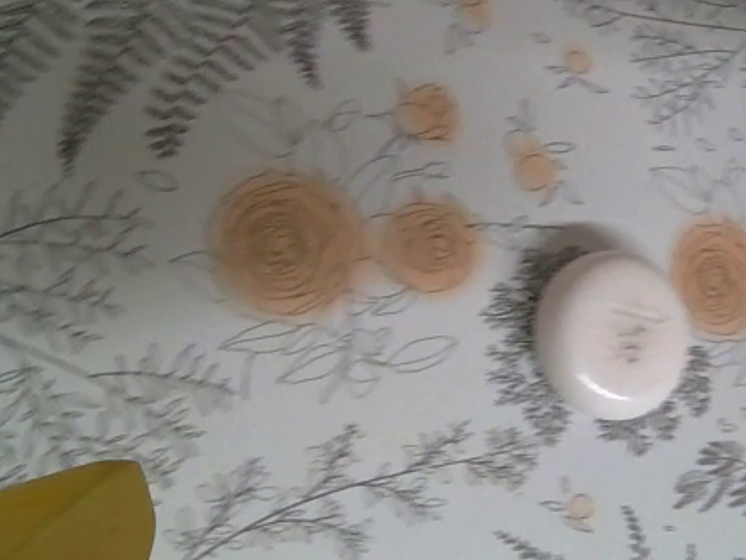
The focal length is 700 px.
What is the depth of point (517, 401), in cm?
20.6
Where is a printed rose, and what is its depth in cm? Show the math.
Position in the image: (286, 232)
Edge pixels: (216, 217), (351, 269)
Size in pixels = √((351 − 216)² + (269 − 217)²) = 145 px
Physical size ≈ 3.8 cm
Depth = focal length × physical size ÷ size in pixels = 700 × 3.8 ÷ 145 = 18.3 cm
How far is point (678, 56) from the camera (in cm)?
25.0
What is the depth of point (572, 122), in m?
0.228
